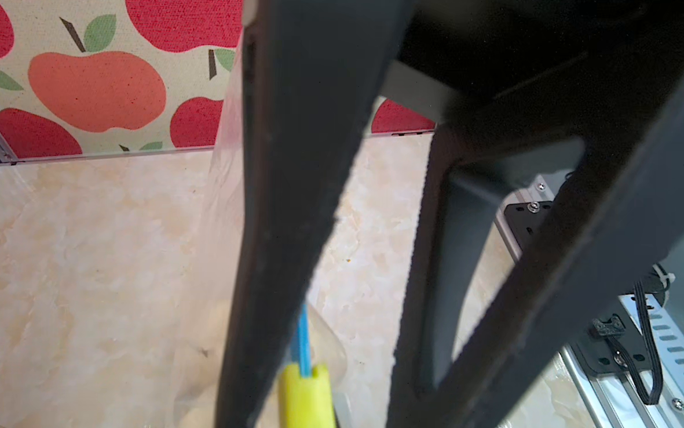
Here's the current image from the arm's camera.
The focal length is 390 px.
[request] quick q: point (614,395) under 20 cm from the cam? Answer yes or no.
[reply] no
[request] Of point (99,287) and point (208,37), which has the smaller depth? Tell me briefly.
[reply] Point (99,287) is closest.
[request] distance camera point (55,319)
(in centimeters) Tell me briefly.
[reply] Somewhere near 39.7 cm.
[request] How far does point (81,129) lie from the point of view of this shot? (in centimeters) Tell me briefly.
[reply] Looks like 57.9 cm.
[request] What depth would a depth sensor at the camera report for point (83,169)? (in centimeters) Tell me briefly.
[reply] Close to 53.0 cm.
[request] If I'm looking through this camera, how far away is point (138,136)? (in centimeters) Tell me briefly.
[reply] Close to 60.3 cm.
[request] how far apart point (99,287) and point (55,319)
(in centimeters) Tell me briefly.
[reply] They're about 5.0 cm apart.
